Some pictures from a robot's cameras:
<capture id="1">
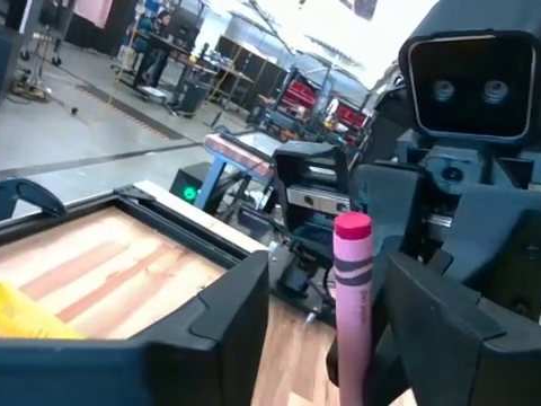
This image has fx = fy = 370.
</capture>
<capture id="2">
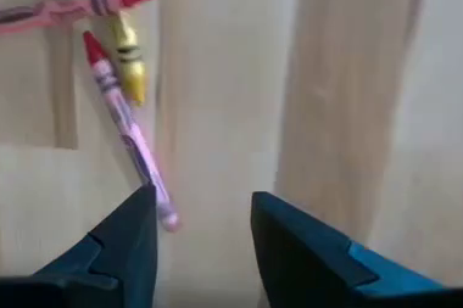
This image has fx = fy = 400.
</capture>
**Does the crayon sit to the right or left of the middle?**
left

